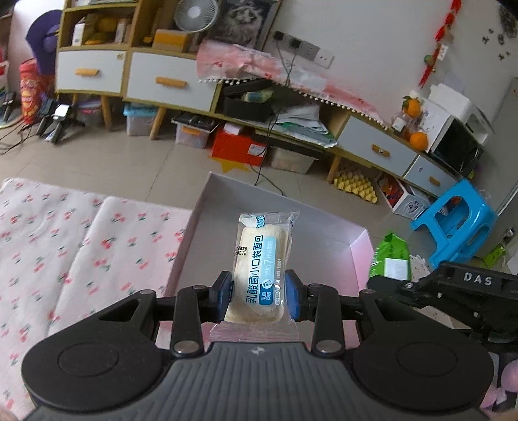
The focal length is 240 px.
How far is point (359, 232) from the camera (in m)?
0.347
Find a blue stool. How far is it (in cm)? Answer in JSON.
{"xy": [456, 220], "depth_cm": 113.3}
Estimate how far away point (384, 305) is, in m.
0.082
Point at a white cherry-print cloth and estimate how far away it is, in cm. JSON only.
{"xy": [81, 246], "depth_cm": 21.1}
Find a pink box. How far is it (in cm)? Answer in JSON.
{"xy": [363, 256], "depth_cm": 32.8}
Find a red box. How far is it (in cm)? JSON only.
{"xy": [238, 147], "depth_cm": 97.4}
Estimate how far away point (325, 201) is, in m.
1.047
